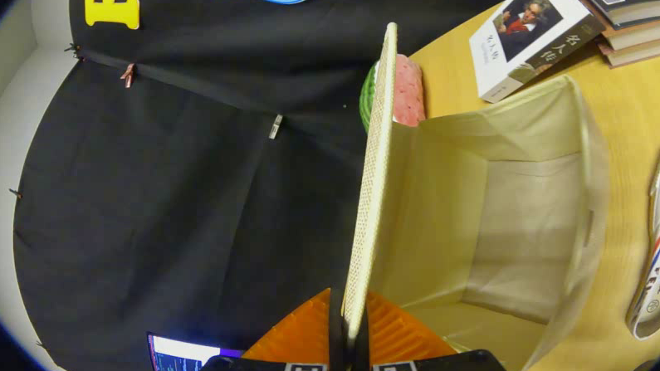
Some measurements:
Say whether the spot at (297,131) is located less than 90 cm from the camera that shot this.
(A) No
(B) Yes
A

the depth at the spot at (534,168)?
(A) 30.0 cm
(B) 7.1 cm
(C) 14.6 cm
(D) 61.5 cm
A

Along the viewing direction, how far away is the spot at (170,71)?
(A) 86.4 cm
(B) 175.3 cm
A

In this picture, how far from the camera is the spot at (160,298)?
(A) 76.3 cm
(B) 50.3 cm
A

How far does the camera sit from the spot at (206,168)?
(A) 180.7 cm
(B) 93.4 cm
B

The spot at (305,28) nearer to the lens than the spot at (144,175)?
(A) No
(B) Yes
B

